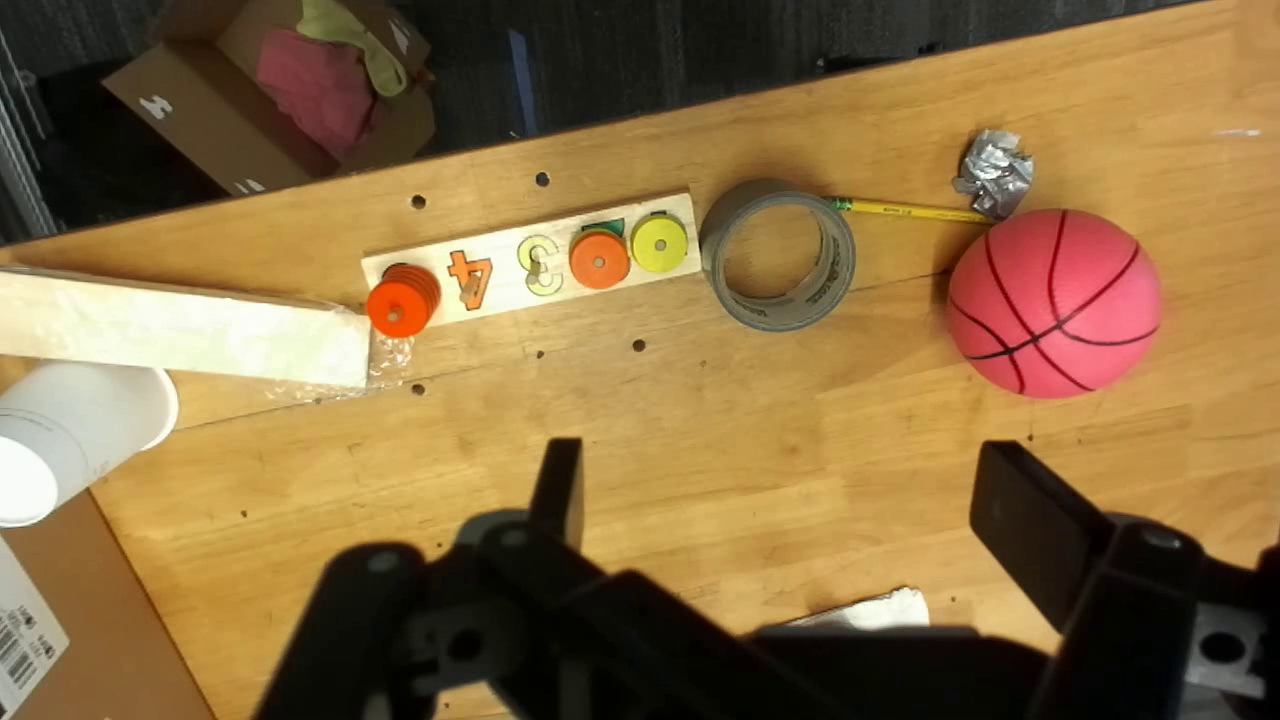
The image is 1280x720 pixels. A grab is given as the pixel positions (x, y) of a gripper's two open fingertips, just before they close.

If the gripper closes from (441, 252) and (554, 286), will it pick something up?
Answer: No

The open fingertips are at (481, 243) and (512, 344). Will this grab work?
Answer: No

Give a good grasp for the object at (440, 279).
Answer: [[483, 213], [513, 322]]

